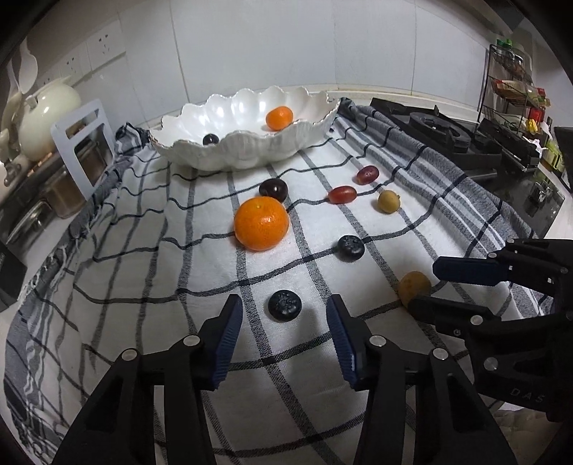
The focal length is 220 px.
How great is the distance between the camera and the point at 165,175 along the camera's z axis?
0.959 ft

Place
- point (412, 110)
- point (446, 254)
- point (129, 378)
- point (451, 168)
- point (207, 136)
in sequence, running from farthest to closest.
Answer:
point (412, 110) > point (207, 136) > point (451, 168) > point (446, 254) > point (129, 378)

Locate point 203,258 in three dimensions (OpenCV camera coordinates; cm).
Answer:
(-7.0, 1.4, 18.1)

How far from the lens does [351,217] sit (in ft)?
0.67

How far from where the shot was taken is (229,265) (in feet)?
0.58

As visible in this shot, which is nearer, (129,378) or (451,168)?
(129,378)

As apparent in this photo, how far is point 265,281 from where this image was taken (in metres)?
0.17

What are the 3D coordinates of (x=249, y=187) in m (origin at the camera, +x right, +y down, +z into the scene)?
(-0.039, -0.063, 0.245)

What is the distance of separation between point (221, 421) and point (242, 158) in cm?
23.5

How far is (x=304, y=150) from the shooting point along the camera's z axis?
0.30 m

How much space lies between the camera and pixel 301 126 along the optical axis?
0.662 ft

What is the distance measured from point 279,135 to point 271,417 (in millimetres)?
235

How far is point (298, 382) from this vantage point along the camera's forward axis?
0.12 meters

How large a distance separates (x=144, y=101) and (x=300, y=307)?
1.626 ft

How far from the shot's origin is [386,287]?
153 mm

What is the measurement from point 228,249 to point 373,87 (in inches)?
21.80

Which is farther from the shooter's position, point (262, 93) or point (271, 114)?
point (262, 93)
